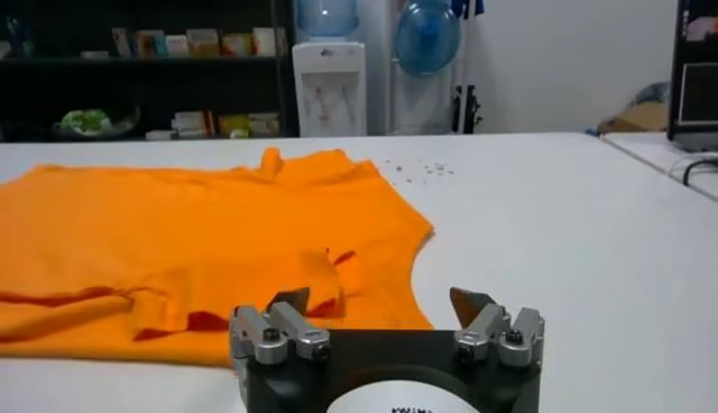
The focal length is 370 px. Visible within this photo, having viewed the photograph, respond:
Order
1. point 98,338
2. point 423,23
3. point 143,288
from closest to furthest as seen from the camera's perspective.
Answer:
point 98,338 → point 143,288 → point 423,23

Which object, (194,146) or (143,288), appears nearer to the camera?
(143,288)

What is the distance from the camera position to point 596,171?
1.579 feet

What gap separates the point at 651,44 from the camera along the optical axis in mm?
1813

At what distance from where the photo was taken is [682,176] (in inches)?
17.80

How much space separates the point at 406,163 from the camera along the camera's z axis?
0.53m

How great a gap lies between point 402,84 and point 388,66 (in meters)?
0.34

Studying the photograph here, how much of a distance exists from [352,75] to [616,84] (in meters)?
1.42

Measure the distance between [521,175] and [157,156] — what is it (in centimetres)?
54.0

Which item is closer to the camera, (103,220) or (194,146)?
(103,220)

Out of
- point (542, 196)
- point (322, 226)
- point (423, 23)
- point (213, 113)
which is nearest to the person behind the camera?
point (322, 226)

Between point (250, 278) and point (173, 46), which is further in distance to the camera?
point (173, 46)

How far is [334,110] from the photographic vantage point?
1.61m

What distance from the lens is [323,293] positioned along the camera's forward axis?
0.882 feet

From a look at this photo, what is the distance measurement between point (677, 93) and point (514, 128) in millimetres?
1527

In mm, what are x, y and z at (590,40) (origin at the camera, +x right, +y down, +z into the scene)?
(1131, -830, 1810)

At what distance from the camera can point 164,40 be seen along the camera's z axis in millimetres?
1724

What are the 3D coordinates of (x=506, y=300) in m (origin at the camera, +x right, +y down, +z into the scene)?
(0.106, 0.068, 0.271)

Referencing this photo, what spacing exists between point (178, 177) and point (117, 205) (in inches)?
3.22

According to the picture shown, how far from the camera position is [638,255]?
31.6cm

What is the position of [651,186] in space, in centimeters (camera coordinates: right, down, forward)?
(34.4, -2.5, 43.5)

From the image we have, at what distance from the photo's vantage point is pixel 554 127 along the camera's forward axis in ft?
6.55

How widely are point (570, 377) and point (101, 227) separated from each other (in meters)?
0.43
